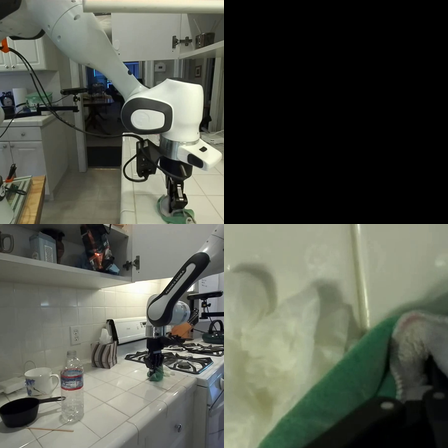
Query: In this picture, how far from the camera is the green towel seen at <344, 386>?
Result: I'd estimate 15.2 cm.
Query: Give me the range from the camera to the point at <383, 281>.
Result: 16.0 cm.
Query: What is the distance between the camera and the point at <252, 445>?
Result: 16.7 cm or so.
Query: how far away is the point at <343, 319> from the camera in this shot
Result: Estimated at 16.6 cm.
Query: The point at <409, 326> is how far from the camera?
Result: Maybe 15.2 cm.
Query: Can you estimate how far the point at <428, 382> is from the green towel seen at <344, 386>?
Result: About 3.7 cm apart.
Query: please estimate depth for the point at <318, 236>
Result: Looks like 15.7 cm.
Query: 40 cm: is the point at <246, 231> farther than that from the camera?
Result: No.
